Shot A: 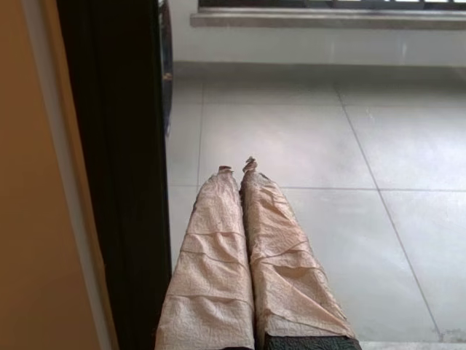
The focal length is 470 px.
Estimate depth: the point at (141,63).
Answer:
448 mm
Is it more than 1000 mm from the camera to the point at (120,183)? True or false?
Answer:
False
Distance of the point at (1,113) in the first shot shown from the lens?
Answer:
355 mm
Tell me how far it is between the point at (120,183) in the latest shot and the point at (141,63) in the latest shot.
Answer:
142 mm
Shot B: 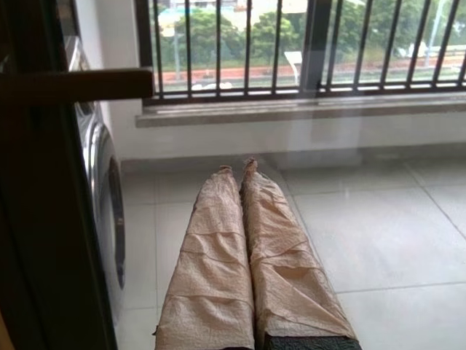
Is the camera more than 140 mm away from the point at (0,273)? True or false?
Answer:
True
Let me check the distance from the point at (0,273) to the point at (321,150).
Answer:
2357 mm
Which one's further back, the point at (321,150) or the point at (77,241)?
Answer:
The point at (321,150)
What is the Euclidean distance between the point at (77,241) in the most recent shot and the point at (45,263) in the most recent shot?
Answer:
27 mm
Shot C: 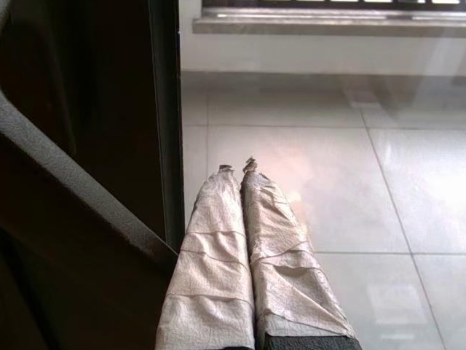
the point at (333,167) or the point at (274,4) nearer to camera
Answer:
The point at (333,167)
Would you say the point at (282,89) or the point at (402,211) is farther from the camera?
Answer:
The point at (282,89)
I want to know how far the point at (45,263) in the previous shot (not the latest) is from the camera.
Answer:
314 mm
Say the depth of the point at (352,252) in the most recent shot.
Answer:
1563 mm
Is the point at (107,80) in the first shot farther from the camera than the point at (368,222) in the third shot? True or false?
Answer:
False
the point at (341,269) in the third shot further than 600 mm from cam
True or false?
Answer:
True
